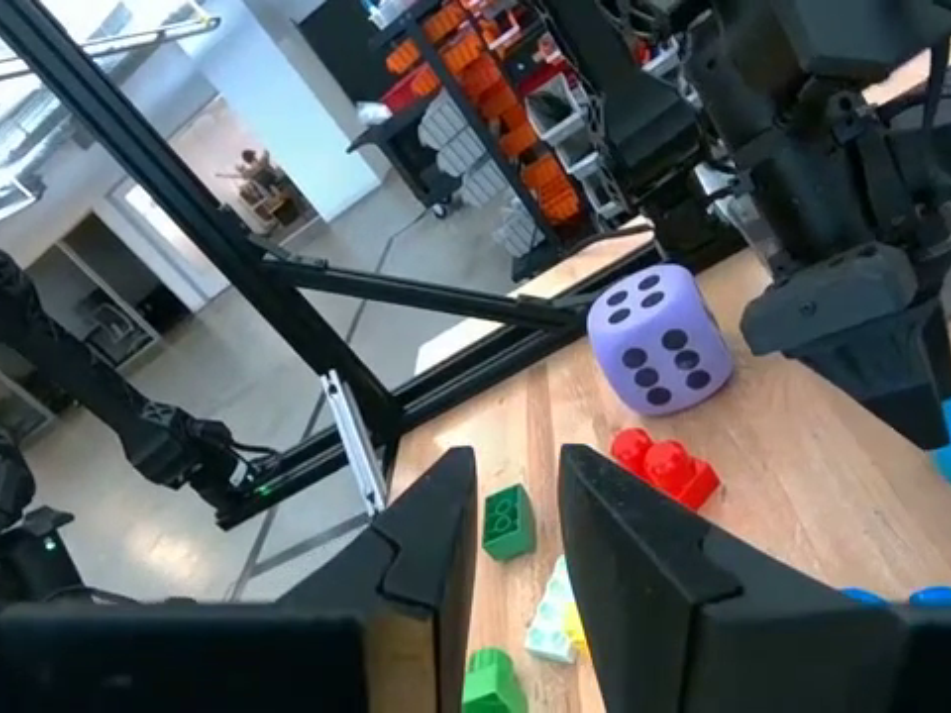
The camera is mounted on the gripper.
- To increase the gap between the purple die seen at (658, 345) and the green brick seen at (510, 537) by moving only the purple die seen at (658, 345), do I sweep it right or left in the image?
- right
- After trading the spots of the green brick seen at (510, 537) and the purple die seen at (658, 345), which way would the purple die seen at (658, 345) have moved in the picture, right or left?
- left
